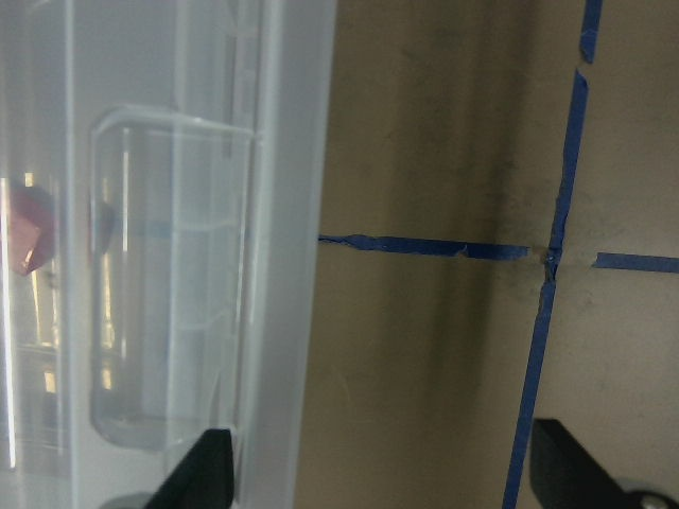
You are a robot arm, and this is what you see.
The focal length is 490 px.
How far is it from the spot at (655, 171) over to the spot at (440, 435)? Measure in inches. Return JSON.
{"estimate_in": 9}
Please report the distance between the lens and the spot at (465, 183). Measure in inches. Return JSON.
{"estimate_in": 12}
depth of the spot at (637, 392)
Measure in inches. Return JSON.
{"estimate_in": 13}
